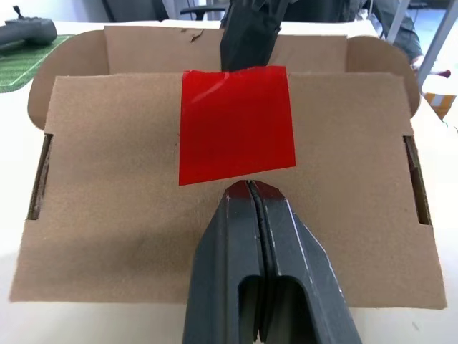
Estimate the red tape at [236, 125]'s real width, not how big it looks in the image. Answer in cm.
4.5
From this vantage point, how far off is the red tape at [236, 125]? Answer in cm.
11.5
